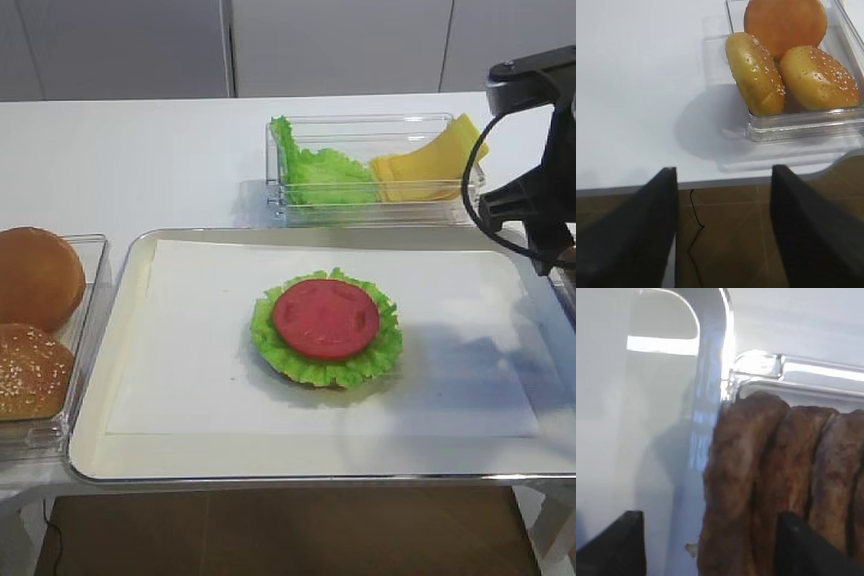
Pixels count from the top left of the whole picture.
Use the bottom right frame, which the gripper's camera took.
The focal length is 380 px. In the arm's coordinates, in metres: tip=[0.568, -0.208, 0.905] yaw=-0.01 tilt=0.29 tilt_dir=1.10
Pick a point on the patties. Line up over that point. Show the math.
Patties: at (816, 501)
Spot straight below the gripper: (705, 526)
Gap right in the image ≈ 0.042 m
Gap up in the image ≈ 0.007 m
Image right, in the arm's axes = (cos(yaw), sin(yaw)) = (cos(-0.01), sin(-0.01)) = (1.000, -0.010)
Image up, in the arm's axes = (-sin(yaw), cos(yaw)) = (0.010, 1.000)
Move = gap right × image right + gap up × image up = 0.042 × (1.000, -0.010) + 0.007 × (0.010, 1.000) = (0.042, 0.007) m
Target = tip + move = (0.568, -0.208) + (0.042, 0.007) = (0.610, -0.201) m
Length of the move = √(0.042² + 0.007²) = 0.043 m
Lined up before the move (within 0.02 m)? 0.043 ≥ 0.02, so no
